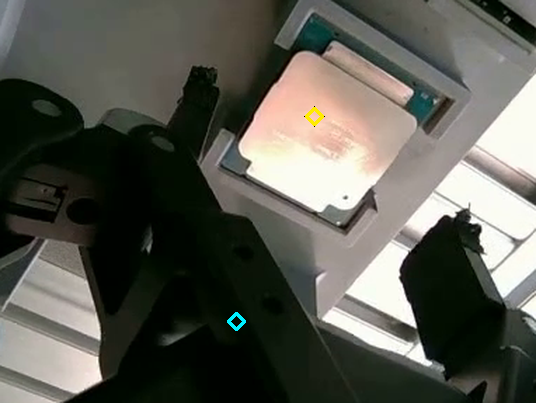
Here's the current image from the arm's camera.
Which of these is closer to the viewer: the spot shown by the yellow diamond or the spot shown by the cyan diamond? Looks like the spot shown by the cyan diamond.
